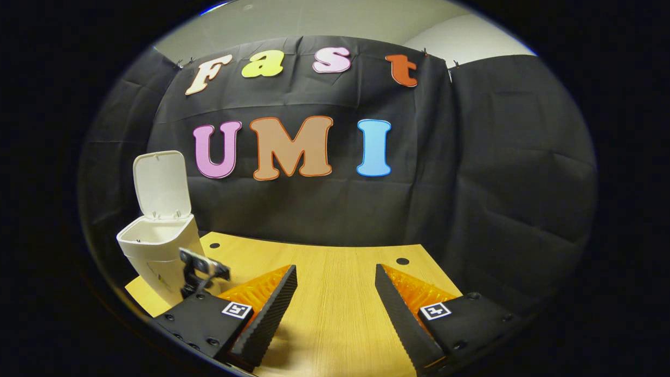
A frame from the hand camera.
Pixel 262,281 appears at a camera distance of 0.104 m.
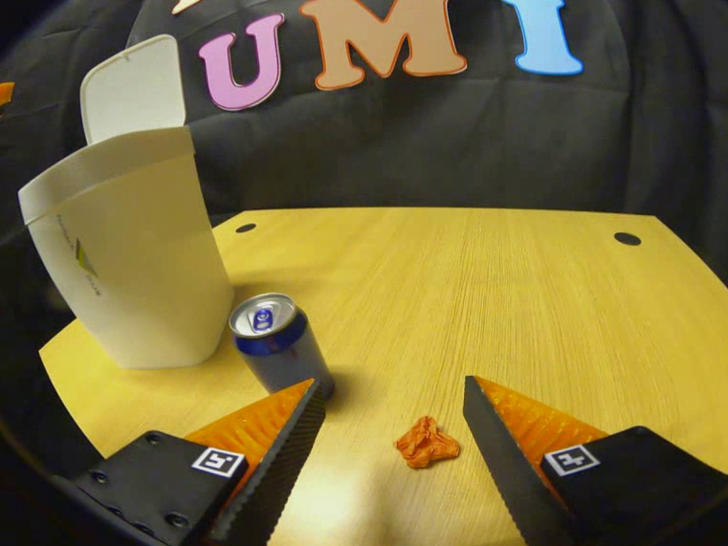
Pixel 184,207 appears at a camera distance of 0.296 m.
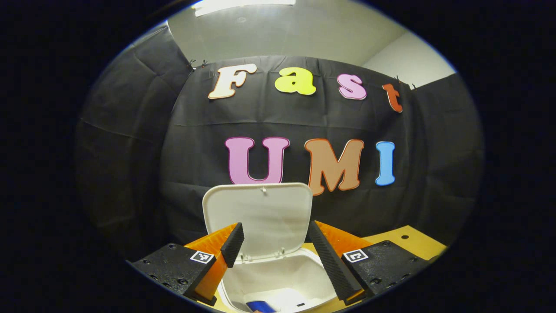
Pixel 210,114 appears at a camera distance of 0.626 m.
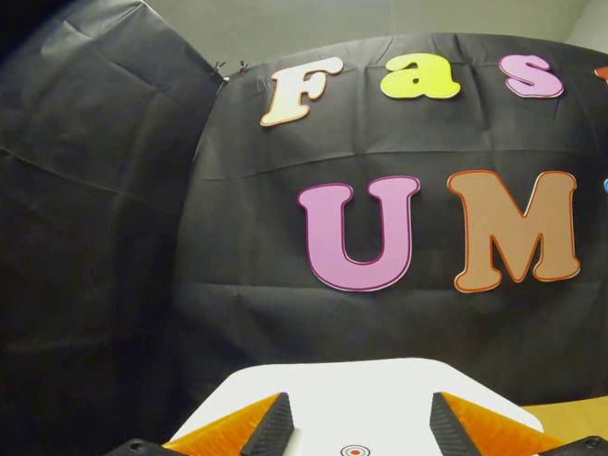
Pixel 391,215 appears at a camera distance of 0.623 m.
